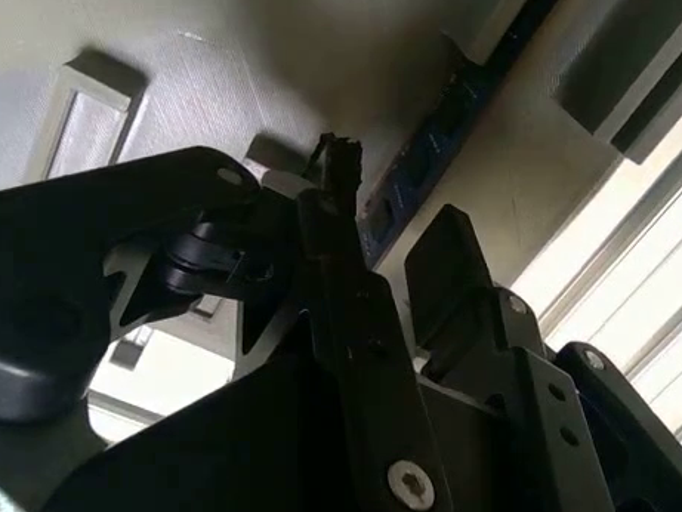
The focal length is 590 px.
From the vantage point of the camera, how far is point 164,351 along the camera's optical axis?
0.203 m

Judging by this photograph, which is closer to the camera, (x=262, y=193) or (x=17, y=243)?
(x=17, y=243)

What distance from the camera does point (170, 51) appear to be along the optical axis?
0.470ft

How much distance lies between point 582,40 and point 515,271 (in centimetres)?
7.0

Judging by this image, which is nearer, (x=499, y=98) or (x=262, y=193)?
(x=262, y=193)

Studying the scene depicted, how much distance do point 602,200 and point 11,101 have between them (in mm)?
166

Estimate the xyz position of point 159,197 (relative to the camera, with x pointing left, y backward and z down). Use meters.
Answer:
(0.029, -0.094, -0.009)

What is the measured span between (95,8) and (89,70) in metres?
0.015

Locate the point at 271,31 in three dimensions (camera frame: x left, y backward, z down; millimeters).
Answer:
(17, -140, -54)

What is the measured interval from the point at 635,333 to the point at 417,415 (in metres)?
0.154

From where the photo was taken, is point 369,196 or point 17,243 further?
point 369,196

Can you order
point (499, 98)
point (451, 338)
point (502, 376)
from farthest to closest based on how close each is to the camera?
point (499, 98) → point (451, 338) → point (502, 376)

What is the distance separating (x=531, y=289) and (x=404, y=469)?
0.136 meters

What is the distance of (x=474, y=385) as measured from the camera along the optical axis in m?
0.105

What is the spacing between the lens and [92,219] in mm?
84

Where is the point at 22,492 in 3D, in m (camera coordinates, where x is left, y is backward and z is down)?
(0.031, -0.060, 0.023)

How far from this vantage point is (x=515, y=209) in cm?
16.5

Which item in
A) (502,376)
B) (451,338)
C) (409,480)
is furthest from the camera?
(451,338)

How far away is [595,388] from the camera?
10.4cm

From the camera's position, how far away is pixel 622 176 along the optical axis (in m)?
0.167

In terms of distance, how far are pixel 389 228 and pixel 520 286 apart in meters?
0.059

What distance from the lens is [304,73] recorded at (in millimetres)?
146

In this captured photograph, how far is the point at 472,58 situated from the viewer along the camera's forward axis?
13.1 centimetres
